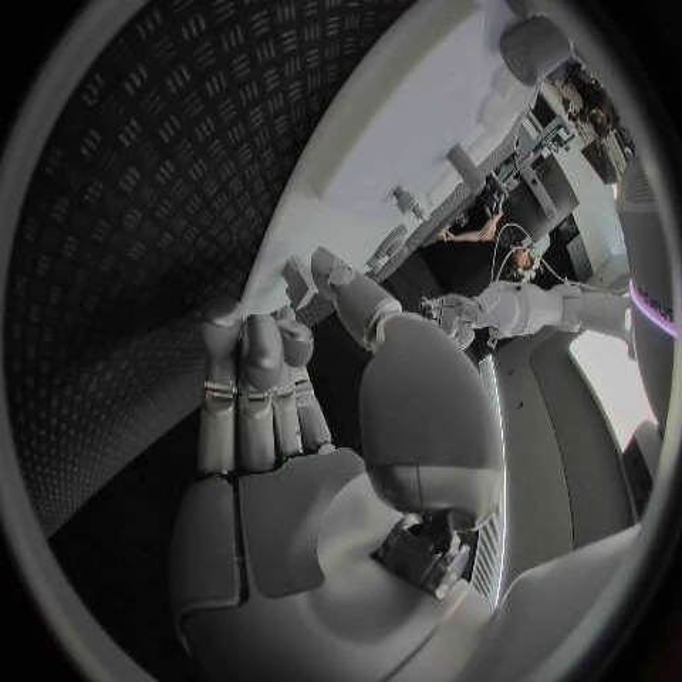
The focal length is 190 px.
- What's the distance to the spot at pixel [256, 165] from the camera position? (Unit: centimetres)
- 6.4 cm.
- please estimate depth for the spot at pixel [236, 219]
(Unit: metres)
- 0.079 m.
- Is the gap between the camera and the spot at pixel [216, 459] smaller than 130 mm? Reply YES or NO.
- YES.
